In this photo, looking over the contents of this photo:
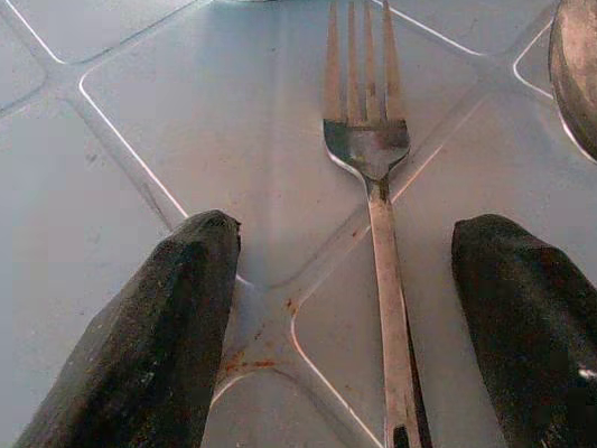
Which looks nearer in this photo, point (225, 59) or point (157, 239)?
point (157, 239)

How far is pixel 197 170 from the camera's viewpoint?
118 mm

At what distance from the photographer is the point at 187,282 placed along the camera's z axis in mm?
74

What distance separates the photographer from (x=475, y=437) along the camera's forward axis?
81mm

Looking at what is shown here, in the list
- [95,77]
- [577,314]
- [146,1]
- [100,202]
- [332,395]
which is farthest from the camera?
[146,1]

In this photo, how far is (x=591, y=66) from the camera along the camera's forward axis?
0.378 ft

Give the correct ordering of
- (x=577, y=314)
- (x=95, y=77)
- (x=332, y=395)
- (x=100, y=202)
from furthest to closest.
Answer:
(x=95, y=77), (x=100, y=202), (x=332, y=395), (x=577, y=314)

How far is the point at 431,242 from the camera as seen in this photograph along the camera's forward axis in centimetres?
10.4

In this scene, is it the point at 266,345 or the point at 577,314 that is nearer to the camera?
the point at 577,314

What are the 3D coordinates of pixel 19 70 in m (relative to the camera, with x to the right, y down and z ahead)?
(-0.091, -0.050, 0.144)

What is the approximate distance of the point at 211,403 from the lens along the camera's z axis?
0.289 feet

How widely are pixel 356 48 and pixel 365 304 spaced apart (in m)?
0.09

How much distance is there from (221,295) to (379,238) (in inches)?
1.50

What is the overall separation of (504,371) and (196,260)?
0.188 ft

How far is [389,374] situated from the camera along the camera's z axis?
0.09 metres

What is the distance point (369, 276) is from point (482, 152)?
0.159ft

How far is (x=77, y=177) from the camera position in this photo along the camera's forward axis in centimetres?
11.8

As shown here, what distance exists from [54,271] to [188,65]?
0.247 ft

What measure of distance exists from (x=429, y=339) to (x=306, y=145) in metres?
0.06

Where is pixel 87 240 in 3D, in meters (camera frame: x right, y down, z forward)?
(-0.050, 0.004, 0.107)

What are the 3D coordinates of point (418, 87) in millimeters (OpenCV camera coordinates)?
(36, -41, 132)

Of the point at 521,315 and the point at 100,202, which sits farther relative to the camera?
the point at 100,202

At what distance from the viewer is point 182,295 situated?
0.234ft
